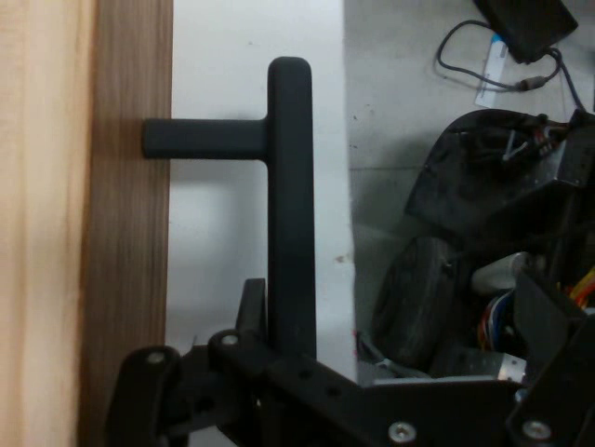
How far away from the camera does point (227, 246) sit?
0.24 m

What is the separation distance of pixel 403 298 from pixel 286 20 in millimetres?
666

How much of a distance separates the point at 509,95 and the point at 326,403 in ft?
3.54

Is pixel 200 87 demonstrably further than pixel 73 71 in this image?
Yes

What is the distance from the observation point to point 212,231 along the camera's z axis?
24.1 centimetres

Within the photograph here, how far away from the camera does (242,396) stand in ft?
0.42

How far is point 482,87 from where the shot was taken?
105.8cm

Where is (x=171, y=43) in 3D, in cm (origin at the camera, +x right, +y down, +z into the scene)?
(-5.5, -7.9, 24.8)

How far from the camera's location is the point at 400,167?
100.0cm

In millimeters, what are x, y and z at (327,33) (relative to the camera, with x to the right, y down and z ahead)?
(14, -87, 261)

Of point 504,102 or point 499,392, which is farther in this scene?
point 504,102

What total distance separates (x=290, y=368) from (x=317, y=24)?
191mm

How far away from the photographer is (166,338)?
23.3 cm

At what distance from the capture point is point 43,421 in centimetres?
9.3

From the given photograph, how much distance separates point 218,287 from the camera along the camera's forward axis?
0.24m

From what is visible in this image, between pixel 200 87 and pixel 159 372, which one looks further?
pixel 200 87

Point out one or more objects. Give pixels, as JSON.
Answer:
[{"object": "handle bar", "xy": [289, 186]}]

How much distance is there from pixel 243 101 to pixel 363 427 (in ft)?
0.61
